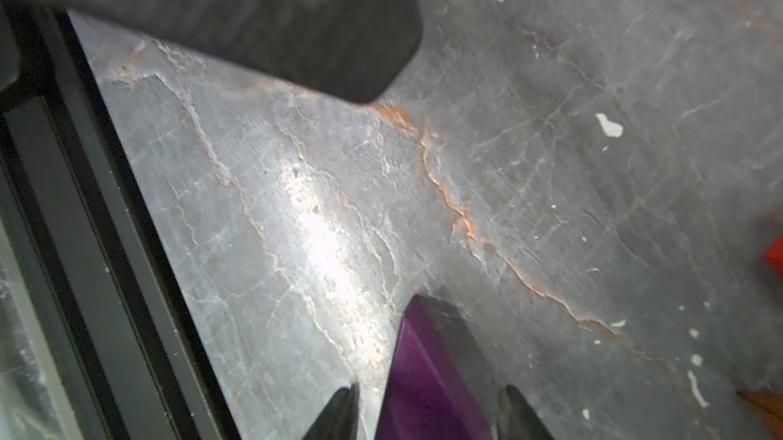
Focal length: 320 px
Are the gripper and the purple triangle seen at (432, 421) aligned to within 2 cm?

Yes

